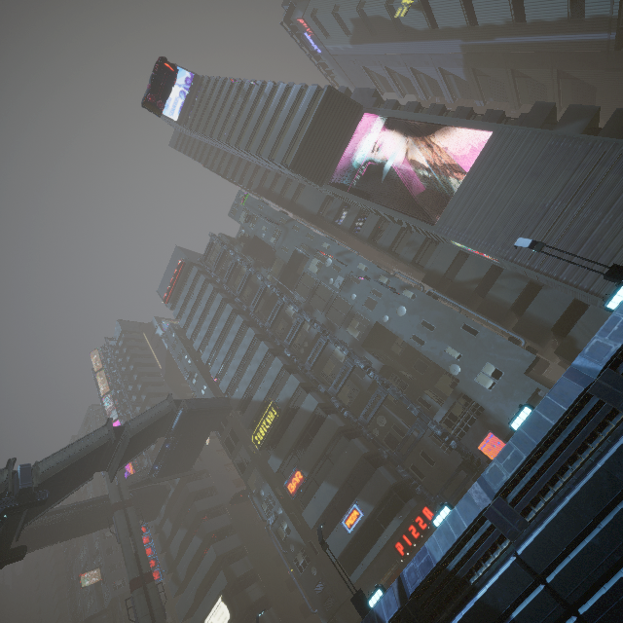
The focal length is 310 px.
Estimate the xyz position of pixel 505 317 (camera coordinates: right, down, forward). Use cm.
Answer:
(1576, 51, 2528)

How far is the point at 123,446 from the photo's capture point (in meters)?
28.2

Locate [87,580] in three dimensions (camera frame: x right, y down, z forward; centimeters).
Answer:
(-4248, 5095, 5897)

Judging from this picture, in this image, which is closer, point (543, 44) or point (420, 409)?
point (420, 409)

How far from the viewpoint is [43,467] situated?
22.6 meters

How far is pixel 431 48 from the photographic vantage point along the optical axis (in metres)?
48.5

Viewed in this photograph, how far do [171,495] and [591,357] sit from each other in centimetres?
5316

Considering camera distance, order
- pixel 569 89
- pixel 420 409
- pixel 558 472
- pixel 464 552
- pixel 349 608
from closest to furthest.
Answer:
pixel 558 472, pixel 464 552, pixel 420 409, pixel 349 608, pixel 569 89

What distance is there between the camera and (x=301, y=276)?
3747cm

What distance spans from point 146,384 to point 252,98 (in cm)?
5128

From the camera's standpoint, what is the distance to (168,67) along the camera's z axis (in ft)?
88.3

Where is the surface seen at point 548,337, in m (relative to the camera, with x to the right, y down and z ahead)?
(18.50, 2.01, 24.31)

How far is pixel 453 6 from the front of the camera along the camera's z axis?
39.8 metres

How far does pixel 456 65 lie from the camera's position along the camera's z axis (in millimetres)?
49219

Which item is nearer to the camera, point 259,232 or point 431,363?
point 431,363

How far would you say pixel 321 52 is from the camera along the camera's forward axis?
216ft

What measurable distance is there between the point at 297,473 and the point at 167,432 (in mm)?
16589

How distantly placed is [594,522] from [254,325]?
113 ft

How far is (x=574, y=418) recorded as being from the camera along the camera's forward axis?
35.7ft

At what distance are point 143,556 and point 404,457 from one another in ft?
106

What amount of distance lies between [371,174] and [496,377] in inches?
1560

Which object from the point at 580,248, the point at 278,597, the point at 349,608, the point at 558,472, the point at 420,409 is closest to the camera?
the point at 558,472

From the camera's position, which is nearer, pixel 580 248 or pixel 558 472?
pixel 558 472
